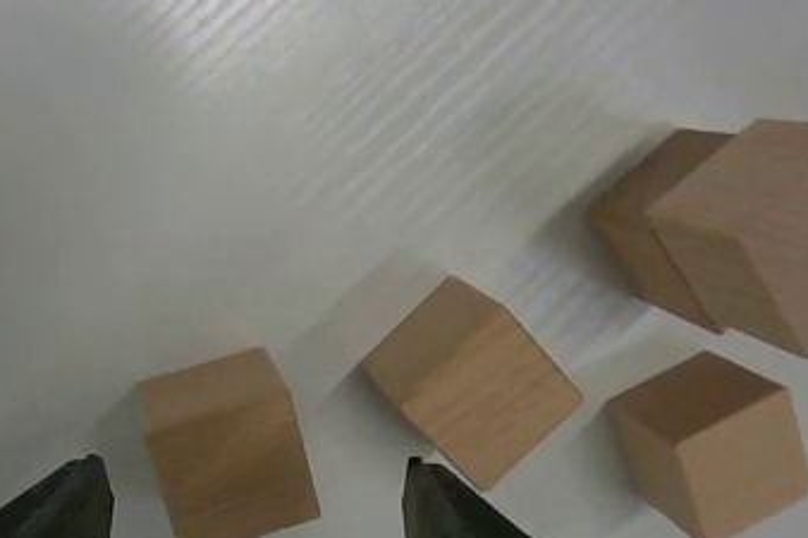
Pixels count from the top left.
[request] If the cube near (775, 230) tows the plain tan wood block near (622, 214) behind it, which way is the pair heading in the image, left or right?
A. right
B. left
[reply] A.
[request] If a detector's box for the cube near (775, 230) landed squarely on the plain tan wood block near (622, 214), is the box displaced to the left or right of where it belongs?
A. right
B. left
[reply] B.
